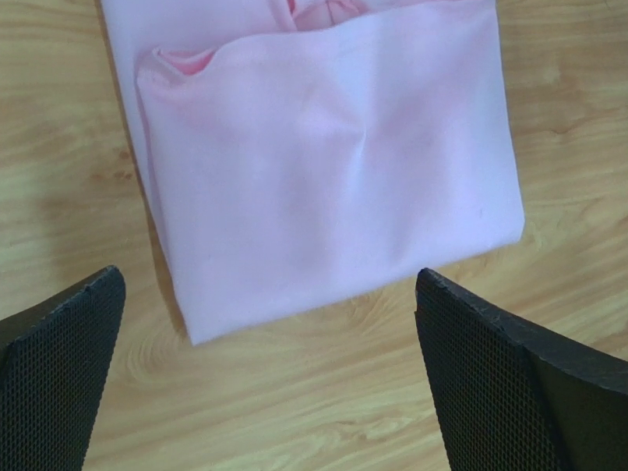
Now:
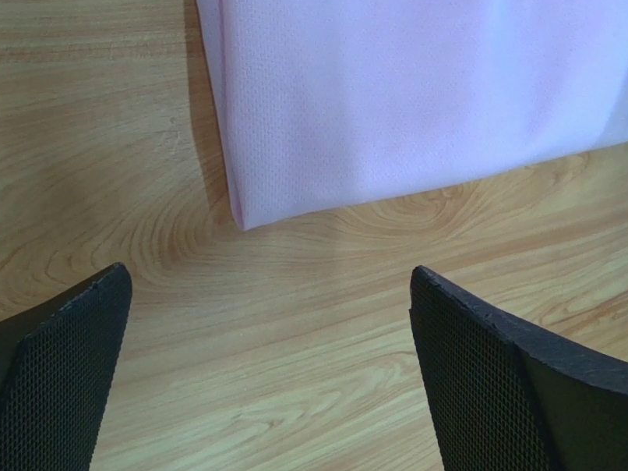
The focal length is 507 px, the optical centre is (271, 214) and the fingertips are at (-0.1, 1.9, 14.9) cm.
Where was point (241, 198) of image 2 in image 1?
[192, 320]
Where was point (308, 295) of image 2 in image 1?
[254, 384]
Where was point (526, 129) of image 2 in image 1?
[392, 255]
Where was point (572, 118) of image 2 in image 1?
[434, 239]
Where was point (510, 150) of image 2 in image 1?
[384, 269]
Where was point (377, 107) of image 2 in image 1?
[272, 258]
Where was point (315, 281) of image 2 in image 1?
[258, 374]
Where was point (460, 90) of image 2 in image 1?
[333, 237]
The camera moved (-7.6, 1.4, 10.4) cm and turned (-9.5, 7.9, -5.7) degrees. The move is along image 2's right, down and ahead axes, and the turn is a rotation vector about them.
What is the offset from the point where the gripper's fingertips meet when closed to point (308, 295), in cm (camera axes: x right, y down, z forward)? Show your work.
Match in image 1: (254, 384)
Lens distortion: small
Corrected for the turn = (254, 384) rotated by (9.5, -7.9, 5.7) degrees = (173, 291)
Shift in x = 173 - 308 = -135 px
Pixels from centre = 173 - 271 = -98 px
Depth = (focal length · move right - pixels from centre · move ahead) / shift = (507 · (-7.6) - (-98) · 10.4) / (-135) = (-3853.2 - (-1019.2)) / (-135) = -2834 / (-135) = 21.0 cm
Right of the camera = (x - centre x) · depth / focal length = (308 - 271) · 21.0 / 507 = 1.5 cm
Down from the camera = (y - centre y) · depth / focal length = (295 - 214) · 21.0 / 507 = 3.4 cm
Offset = (right, down, depth) - fingertips = (1.5, 3.4, 21.0) - (-0.1, 1.9, 14.9) = (1.6, 1.5, 6.1) cm
Between the fingers? no
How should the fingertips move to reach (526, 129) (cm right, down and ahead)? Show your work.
Match in image 1: (392, 255)
Lens distortion: small
Corrected for the turn = (392, 255) rotated by (9.5, -7.9, 5.7) degrees = (319, 179)
Shift in x = 319 - 526 = -207 px
Pixels from centre = 319 - 271 = 48 px
Depth = (focal length · move right - pixels from centre · move ahead) / shift = (507 · (-7.6) - 48 · 10.4) / (-207) = (-3853.2 - 499.2) / (-207) = -4352.4 / (-207) = 21.0 cm
Right of the camera ≈ 10.7 cm
Down from the camera ≈ -3.6 cm
Offset = (right, down, depth) - fingertips = (10.7, -3.6, 21.0) - (-0.1, 1.9, 14.9) = (10.8, -5.5, 6.1) cm
Between the fingers? no
